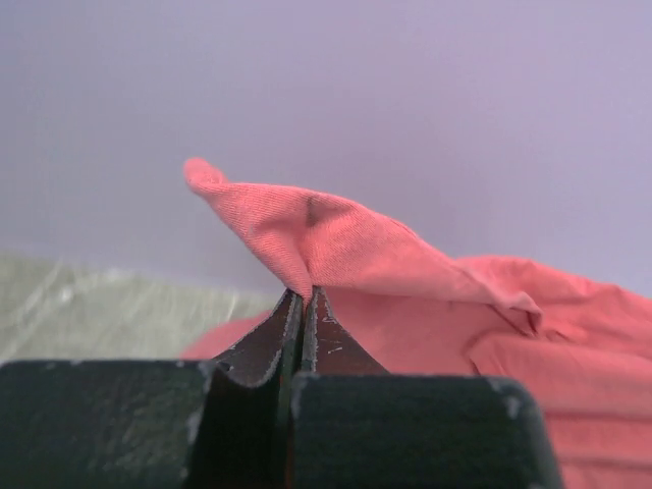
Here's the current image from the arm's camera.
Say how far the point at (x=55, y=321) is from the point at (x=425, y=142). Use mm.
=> Roughly 478 mm.
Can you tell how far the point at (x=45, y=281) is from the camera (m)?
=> Roughly 0.505 m.
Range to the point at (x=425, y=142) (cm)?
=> Roughly 36.9 cm.
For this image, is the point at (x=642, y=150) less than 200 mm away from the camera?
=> Nope.
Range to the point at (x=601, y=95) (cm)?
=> Roughly 33.1 cm.
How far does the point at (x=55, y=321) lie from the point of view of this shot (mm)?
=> Roughly 485 mm.
